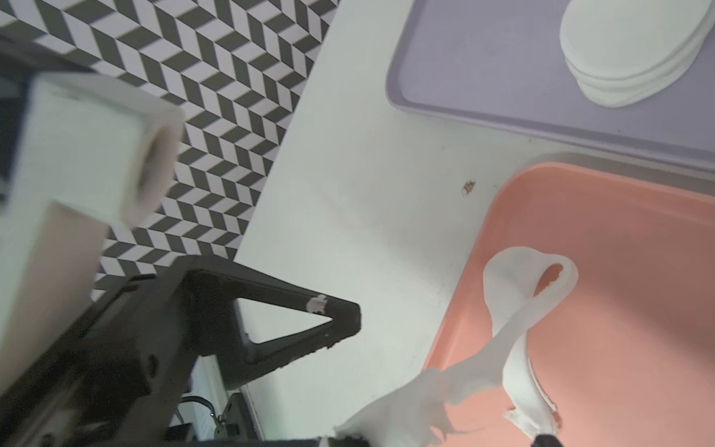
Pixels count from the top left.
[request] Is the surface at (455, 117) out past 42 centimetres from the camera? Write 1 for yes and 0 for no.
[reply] 0
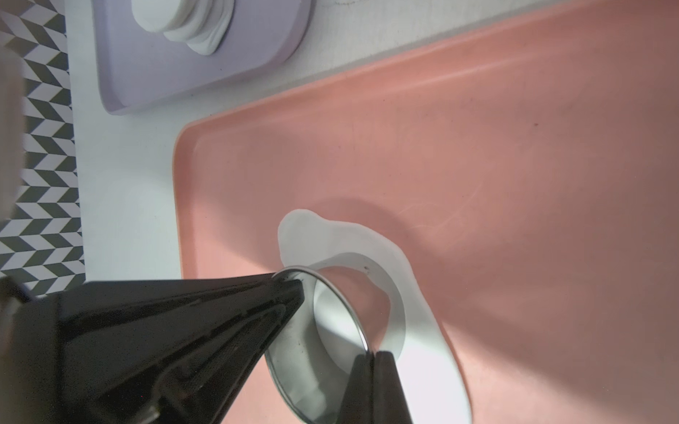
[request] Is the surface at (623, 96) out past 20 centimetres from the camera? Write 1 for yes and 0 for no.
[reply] 0
